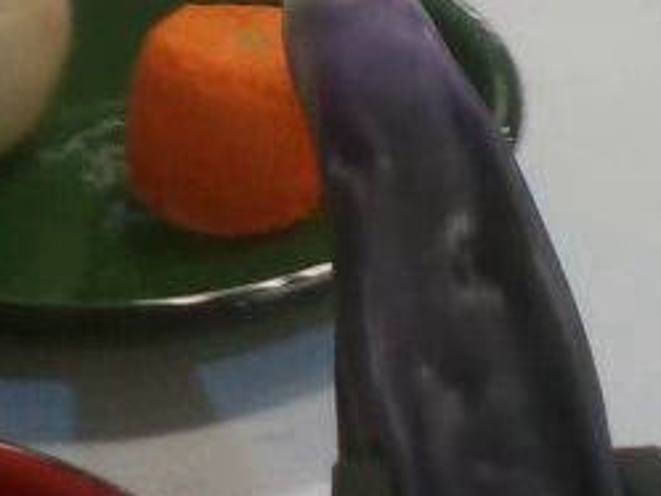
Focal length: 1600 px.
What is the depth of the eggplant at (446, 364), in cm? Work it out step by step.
Physical span: about 2.8 cm
Edge pixels: (339, 389), (585, 333)
Span in pixels = sqrt((585 - 339)^2 + (389 - 333)^2) = 252 px
Distance from the camera = focal length * physical span / span in pixels = 1600 * 2.8 / 252 = 17.8 cm
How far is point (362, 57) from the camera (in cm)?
19.7
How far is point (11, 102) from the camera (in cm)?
45.8
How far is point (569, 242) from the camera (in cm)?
44.4
